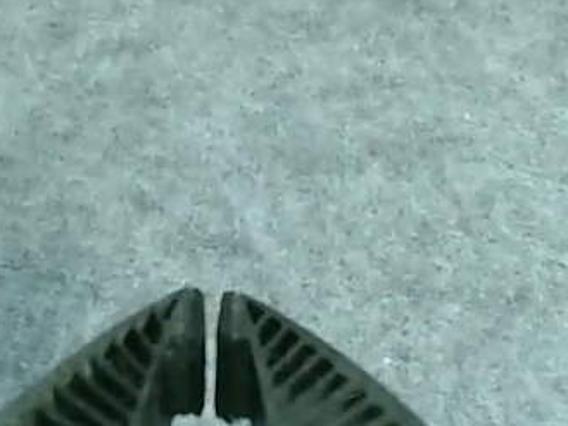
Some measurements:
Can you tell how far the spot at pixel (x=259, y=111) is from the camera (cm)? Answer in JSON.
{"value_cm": 21.1}
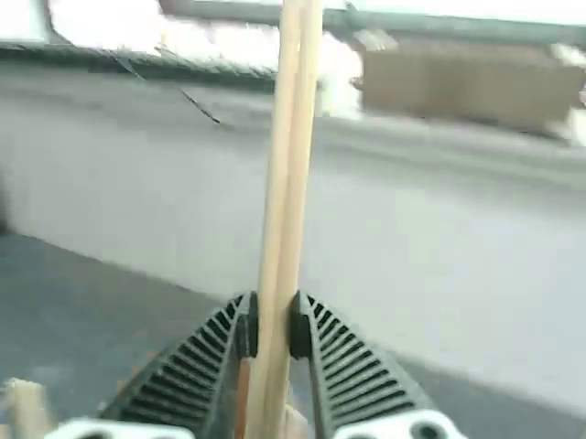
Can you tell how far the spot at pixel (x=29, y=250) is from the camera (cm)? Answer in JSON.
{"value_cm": 61.2}
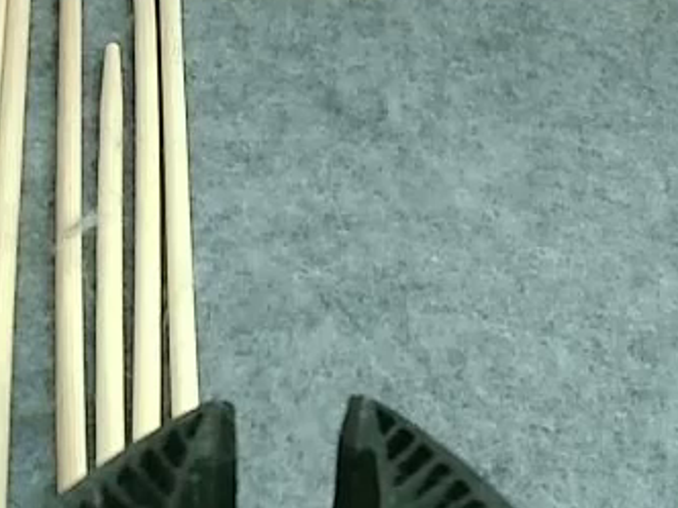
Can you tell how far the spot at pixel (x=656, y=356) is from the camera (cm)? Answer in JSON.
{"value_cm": 23.9}
